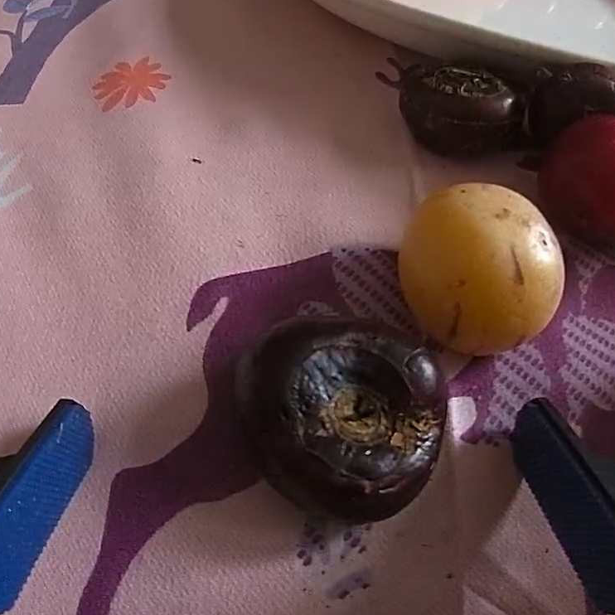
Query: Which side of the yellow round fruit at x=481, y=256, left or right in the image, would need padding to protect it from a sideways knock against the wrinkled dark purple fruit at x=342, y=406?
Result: Left
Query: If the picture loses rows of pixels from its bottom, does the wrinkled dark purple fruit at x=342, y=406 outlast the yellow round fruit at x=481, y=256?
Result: No
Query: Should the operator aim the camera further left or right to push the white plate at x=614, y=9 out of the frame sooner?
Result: Left
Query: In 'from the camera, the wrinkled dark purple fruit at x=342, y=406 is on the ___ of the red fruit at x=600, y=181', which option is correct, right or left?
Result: Left
